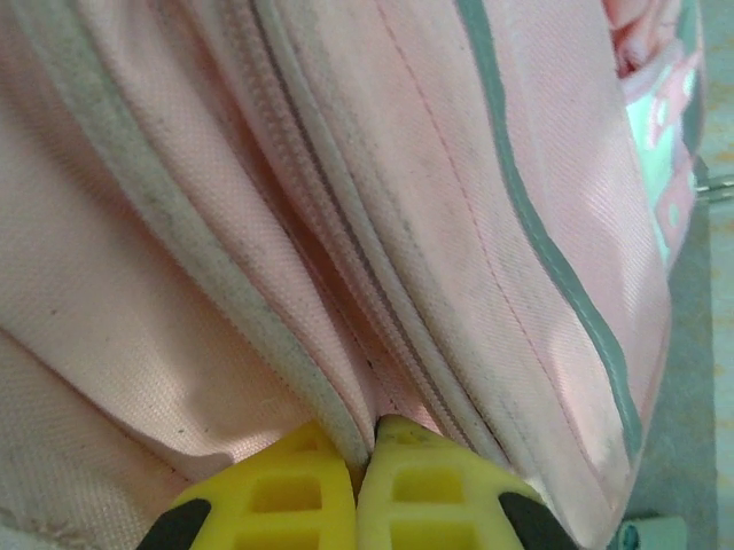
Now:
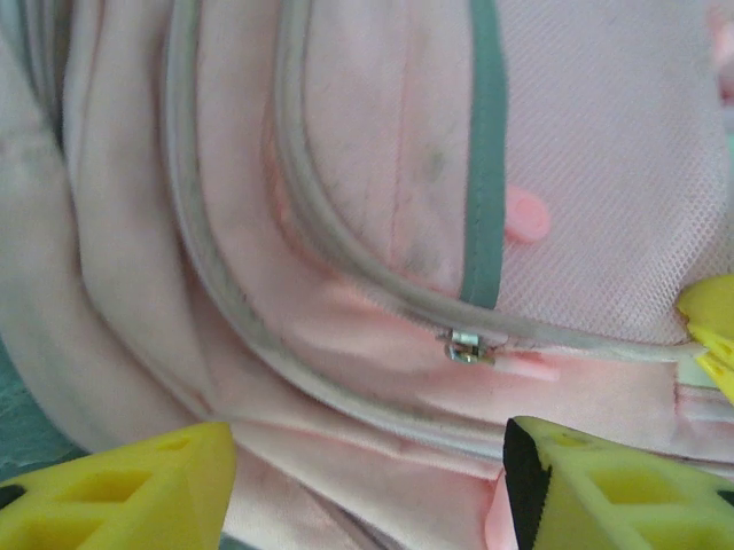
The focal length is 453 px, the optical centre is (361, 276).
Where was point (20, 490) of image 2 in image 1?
on the gripper
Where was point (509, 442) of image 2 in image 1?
on the gripper
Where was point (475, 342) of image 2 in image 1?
moved
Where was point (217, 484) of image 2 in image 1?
on the gripper
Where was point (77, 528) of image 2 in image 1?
on the gripper
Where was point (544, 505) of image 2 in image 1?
on the gripper
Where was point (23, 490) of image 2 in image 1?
on the gripper
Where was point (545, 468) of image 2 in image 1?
on the gripper
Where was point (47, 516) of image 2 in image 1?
on the gripper
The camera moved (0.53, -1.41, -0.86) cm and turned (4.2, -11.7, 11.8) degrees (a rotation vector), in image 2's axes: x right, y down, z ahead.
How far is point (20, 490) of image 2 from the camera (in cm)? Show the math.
Same point in image 1: it moves with the camera, so can't triangulate
Depth by eye ≈ 6.7 cm
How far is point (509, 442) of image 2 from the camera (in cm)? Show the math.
Same point in image 1: it moves with the camera, so can't triangulate
Depth by eye ≈ 8.9 cm
